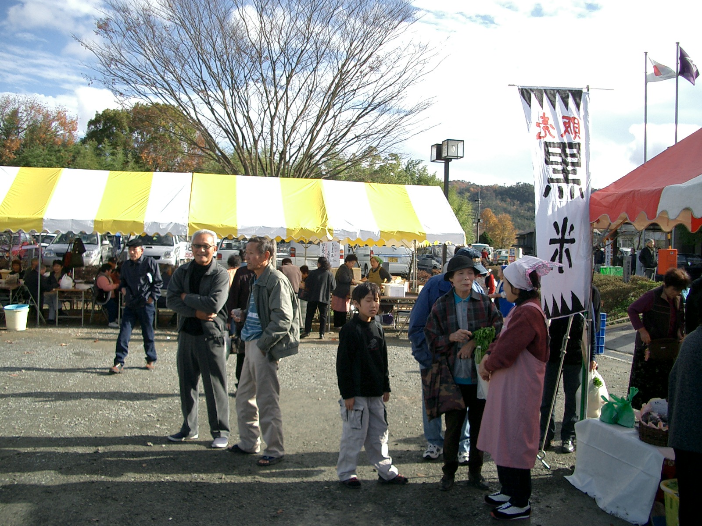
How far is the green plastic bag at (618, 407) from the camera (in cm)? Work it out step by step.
Edges: (631, 387), (631, 427)
True size ≈ 30.5 cm
Size in the image = 427 − 387 = 40 px
Focal length ≈ 530 px
Distance = focal length × true size / size in the image = 530 × 30.5 / 40 = 404.1 cm
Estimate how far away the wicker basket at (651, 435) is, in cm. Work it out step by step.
Edges: (638, 430), (668, 439)
True size ≈ 21.1 cm
Size in the image = √((668 − 638)² + (439 − 430)²) = 31 px
Distance = focal length × true size / size in the image = 530 × 21.1 / 31 = 360.7 cm
